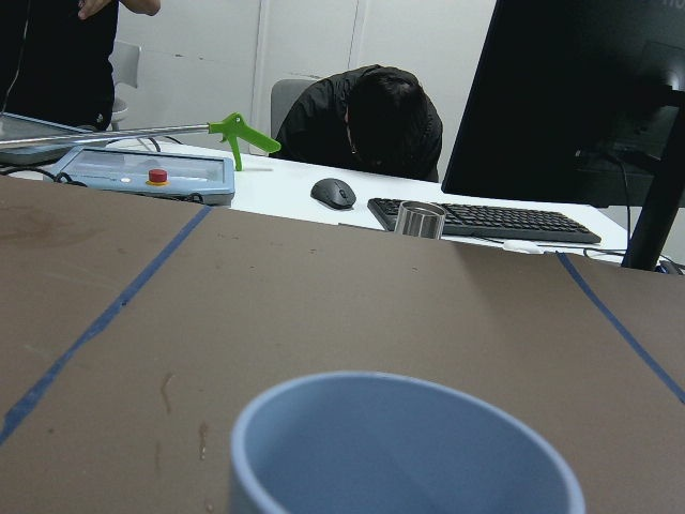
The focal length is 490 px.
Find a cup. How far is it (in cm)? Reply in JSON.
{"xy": [420, 218], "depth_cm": 59.0}
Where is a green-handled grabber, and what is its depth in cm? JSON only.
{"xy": [233, 127], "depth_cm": 103.2}
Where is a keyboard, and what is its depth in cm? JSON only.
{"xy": [486, 222], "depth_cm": 93.4}
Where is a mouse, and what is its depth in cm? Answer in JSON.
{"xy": [334, 193], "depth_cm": 95.0}
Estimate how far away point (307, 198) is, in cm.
97.7
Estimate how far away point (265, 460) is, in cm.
15.4
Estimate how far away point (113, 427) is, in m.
0.247
